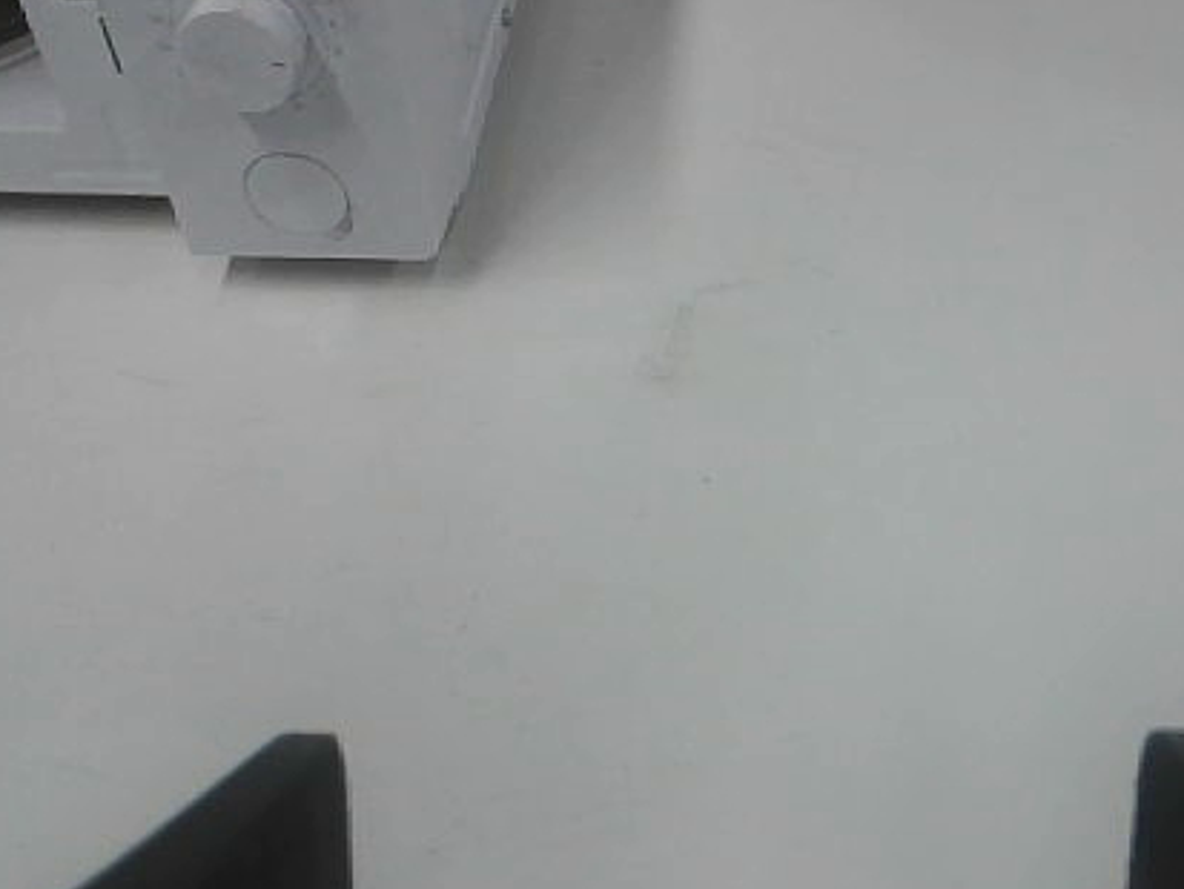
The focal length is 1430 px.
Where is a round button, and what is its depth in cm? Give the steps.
Position in the image: (242, 41)
Opposite edges: (179, 47), (308, 47)
Size in the image = 308 - 179 = 129 px
Physical size ≈ 3.9 cm
Depth = focal length × physical size / size in the image = 1430 × 3.9 / 129 = 43.2 cm
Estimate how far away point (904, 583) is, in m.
0.450
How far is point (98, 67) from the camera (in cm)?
47.4
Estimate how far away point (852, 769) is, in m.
0.406
